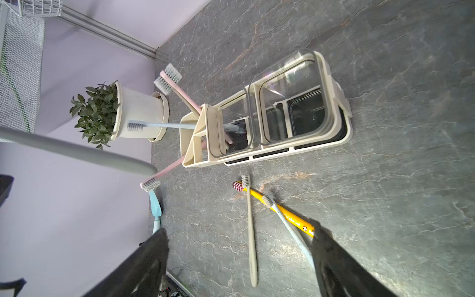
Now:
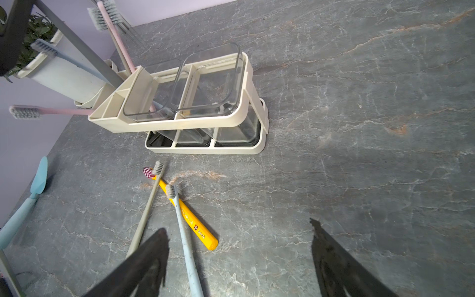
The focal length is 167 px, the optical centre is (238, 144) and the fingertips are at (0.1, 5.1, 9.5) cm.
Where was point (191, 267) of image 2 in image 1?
[313, 261]
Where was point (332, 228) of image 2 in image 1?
out of view
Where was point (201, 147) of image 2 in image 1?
[280, 153]
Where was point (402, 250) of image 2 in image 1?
out of view
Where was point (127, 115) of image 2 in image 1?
[217, 157]
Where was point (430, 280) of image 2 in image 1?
out of view
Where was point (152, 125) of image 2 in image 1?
[238, 156]
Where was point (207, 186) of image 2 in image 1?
[299, 187]
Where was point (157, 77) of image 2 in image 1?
[221, 107]
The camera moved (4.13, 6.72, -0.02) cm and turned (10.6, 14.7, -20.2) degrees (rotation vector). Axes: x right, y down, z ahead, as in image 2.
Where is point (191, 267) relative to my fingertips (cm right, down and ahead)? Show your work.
Match in image 1: (313, 261)
Lens distortion: small
Corrected for the turn = (313, 261) rotated by (-10.6, -14.7, 20.2) degrees = (220, 321)
Shift in y = 321 - 267 = 54 px
Pixels from centre = 321 - 144 = 177 px
Depth = (focal length * move down - pixels from centre * move ahead) / shift = (167 * 6.72 - 177 * (-0.02)) / 54 = (1122.24 - (-3.54)) / 54 = 1125.78 / 54 = 20.8 cm
Right of the camera: about -5.8 cm
Down from the camera: about 14.4 cm
From the fingertips = (right, down, depth) - fingertips = (-5.8, 14.4, 20.8) - (0.1, 5.1, 9.5) = (-5.9, 9.3, 11.3) cm
Would the fingertips close on that exact spot? no
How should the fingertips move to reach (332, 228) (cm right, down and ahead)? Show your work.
Match in image 1: out of view, so can't triangulate
Depth by eye: about 17.9 cm
Right of the camera: about 10.1 cm
Down from the camera: about 8.4 cm
From the fingertips = (right, down, depth) - fingertips = (10.1, 8.4, 17.9) - (0.1, 5.1, 9.5) = (10.0, 3.3, 8.4) cm
Would the fingertips close on that exact spot? no
